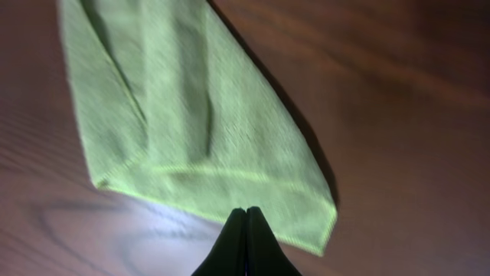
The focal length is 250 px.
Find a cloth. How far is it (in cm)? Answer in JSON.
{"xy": [194, 144], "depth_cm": 21.6}
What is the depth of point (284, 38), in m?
0.212
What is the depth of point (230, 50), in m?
0.208
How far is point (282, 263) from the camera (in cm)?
6.1
